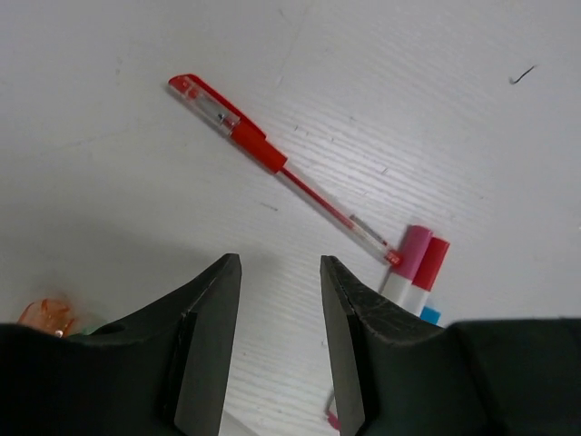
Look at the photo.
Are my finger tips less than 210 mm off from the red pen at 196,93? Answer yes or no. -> yes
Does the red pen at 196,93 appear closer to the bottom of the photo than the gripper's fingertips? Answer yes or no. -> no
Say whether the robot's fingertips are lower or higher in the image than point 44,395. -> higher
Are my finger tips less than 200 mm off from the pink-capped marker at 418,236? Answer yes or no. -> yes
